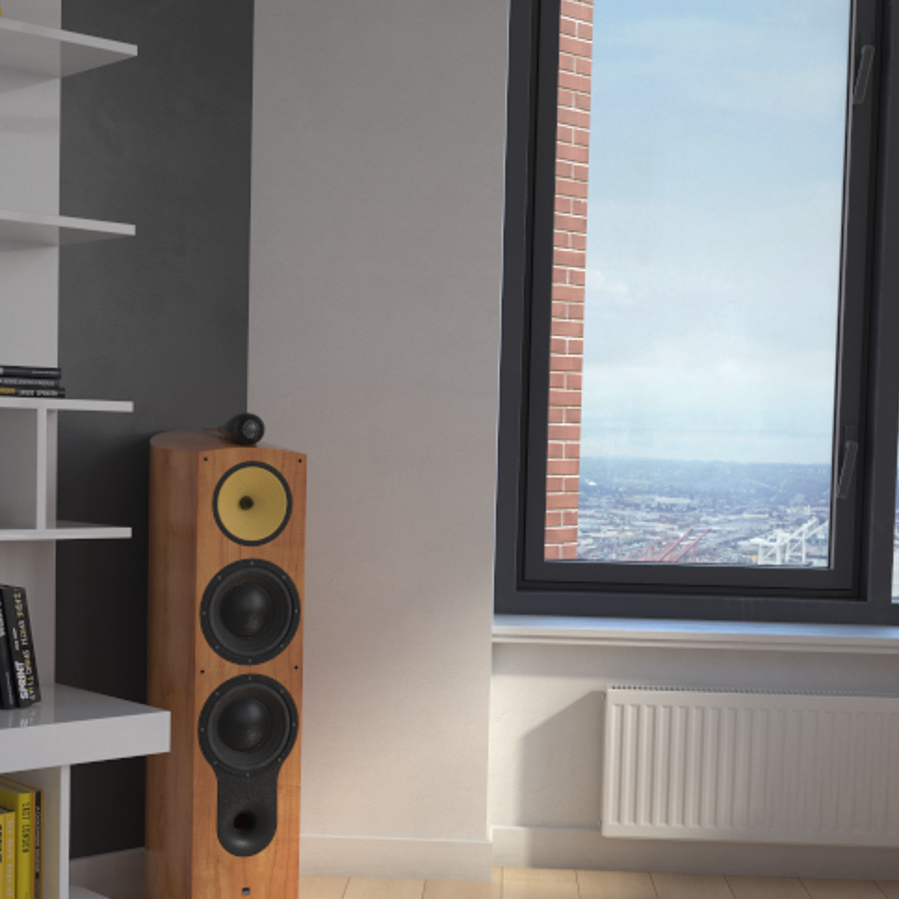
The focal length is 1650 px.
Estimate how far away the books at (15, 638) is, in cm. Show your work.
Opposite edges: (7, 584), (27, 707)
True size ≈ 24.6 cm
Apparent size = √((27 - 7)² + (707 - 584)²) = 125 px
Depth = focal length · true size / apparent size = 1650 · 24.6 / 125 = 324.7 cm
